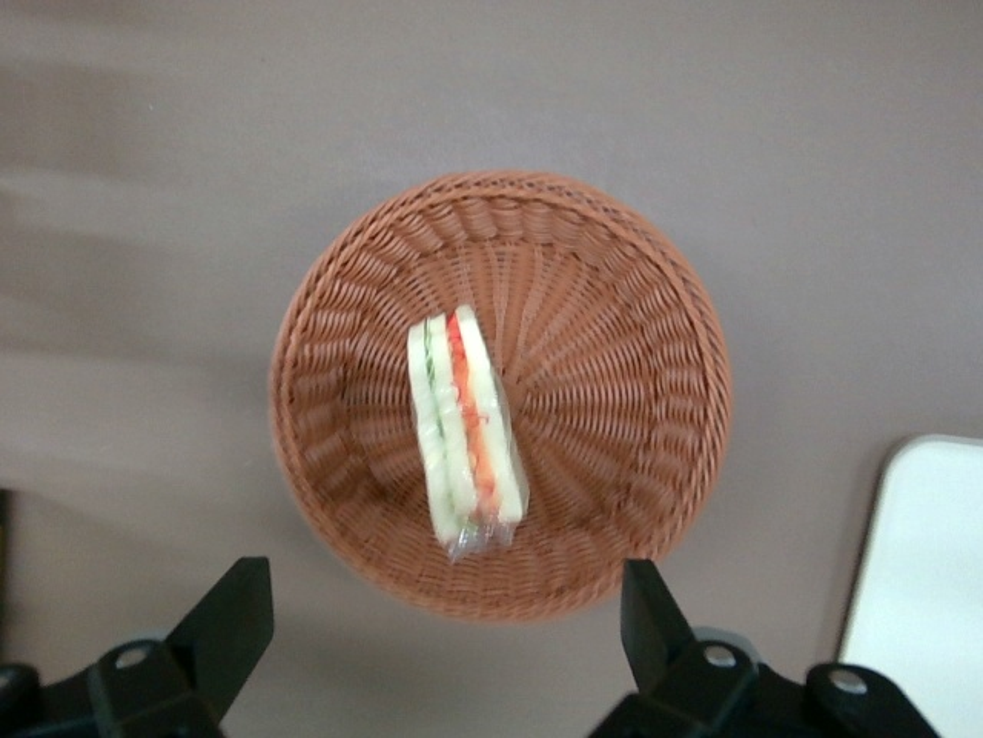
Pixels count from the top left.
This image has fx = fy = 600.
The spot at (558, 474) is 0.6 inches above the table.
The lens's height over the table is 16.7 inches.
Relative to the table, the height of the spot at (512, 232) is 0.8 inches.
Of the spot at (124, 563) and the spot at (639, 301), the spot at (124, 563) is lower.
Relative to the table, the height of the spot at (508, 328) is 0.7 inches.
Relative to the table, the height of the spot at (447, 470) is 4.3 inches.
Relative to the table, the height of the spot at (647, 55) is 0.0 inches.
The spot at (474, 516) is 4.9 inches above the table.
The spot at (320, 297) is 2.0 inches above the table.
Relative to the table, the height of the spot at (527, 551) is 0.8 inches.
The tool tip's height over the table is 10.7 inches.
